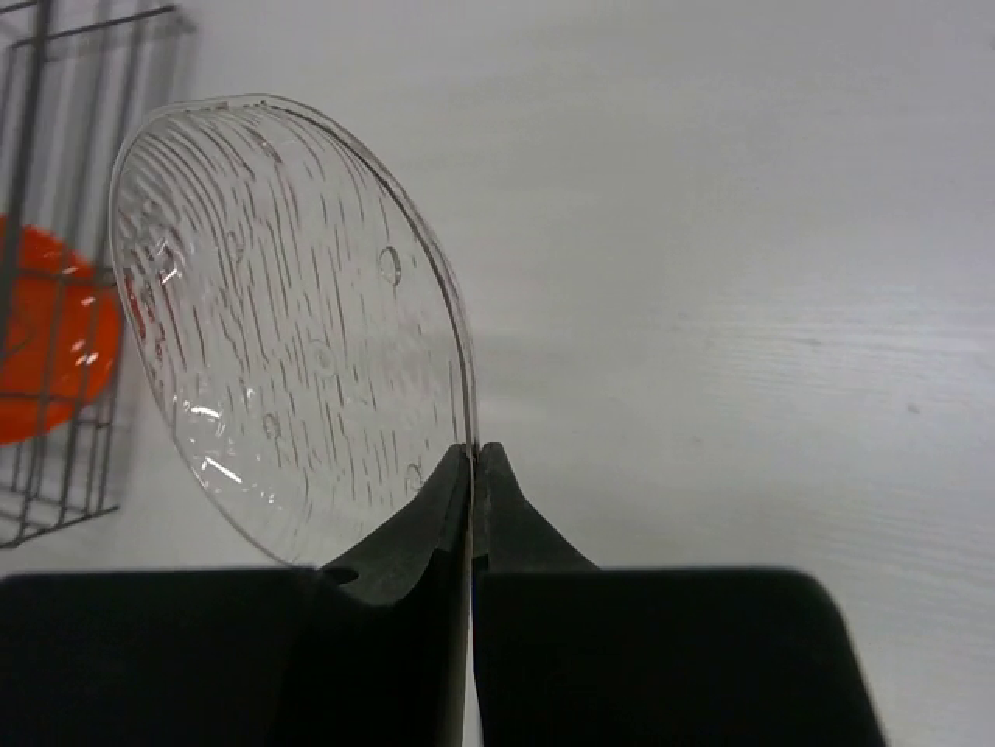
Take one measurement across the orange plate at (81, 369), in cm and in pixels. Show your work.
True size ≈ 12.2 cm
Opposite edges: (46, 431), (76, 256)
Apparent size = √((76 - 46)² + (431 - 256)²) = 178 px
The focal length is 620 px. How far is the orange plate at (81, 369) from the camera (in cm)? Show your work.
Distance = focal length × true size / apparent size = 620 × 12.2 / 178 = 42.5 cm
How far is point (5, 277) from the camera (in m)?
0.331
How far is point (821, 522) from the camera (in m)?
0.258
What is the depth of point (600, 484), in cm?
29.7
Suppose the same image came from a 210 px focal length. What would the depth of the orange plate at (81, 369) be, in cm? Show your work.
Distance = focal length × true size / apparent size = 210 × 12.2 / 178 = 14.4 cm
